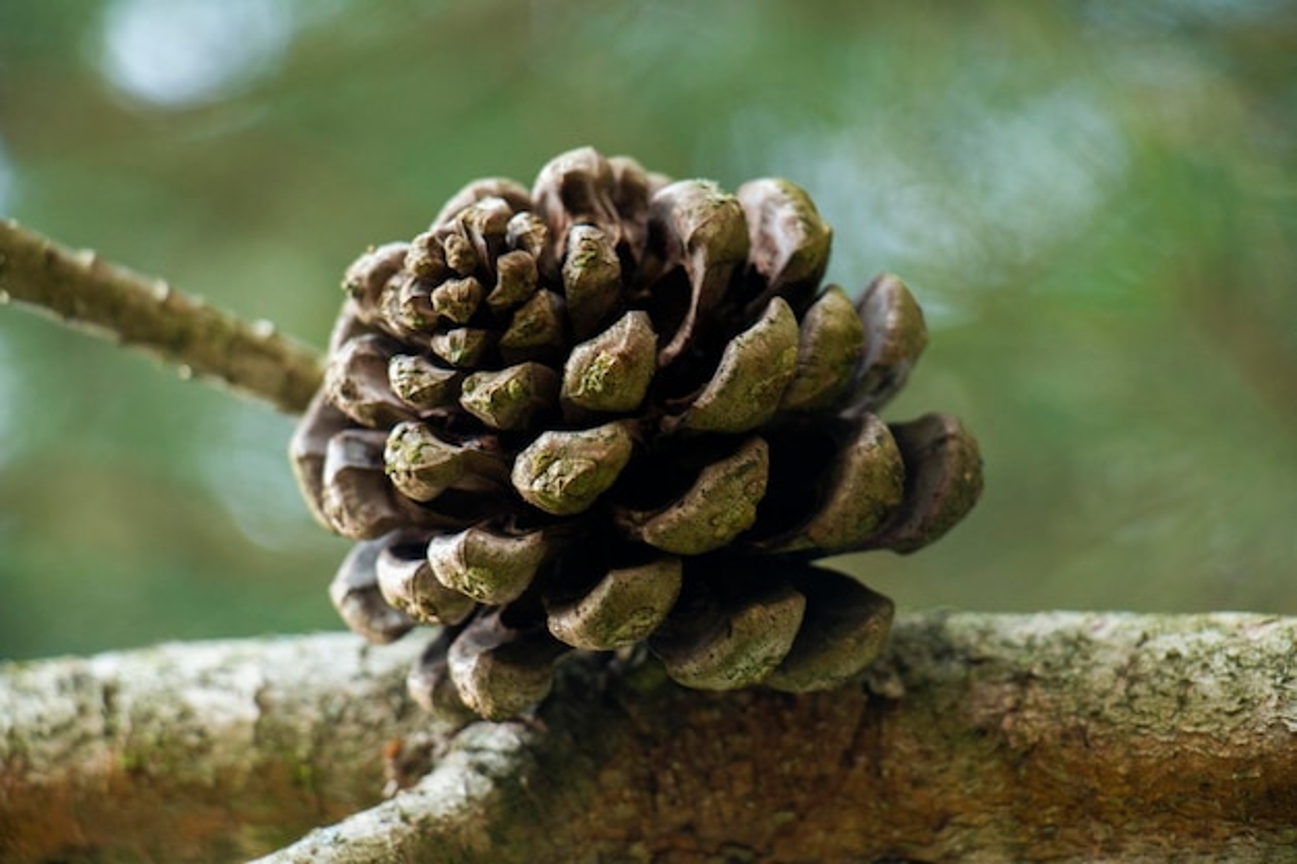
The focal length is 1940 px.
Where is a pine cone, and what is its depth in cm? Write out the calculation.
Location: (622, 436)
Opposite edges: (299, 429), (976, 448)
Apparent size = √((976 - 299)² + (448 - 429)²) = 677 px
True size ≈ 5.5 cm
Depth = focal length · true size / apparent size = 1940 · 5.5 / 677 = 15.8 cm
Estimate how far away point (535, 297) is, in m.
0.155
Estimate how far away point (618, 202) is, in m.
0.168
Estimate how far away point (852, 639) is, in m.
0.157
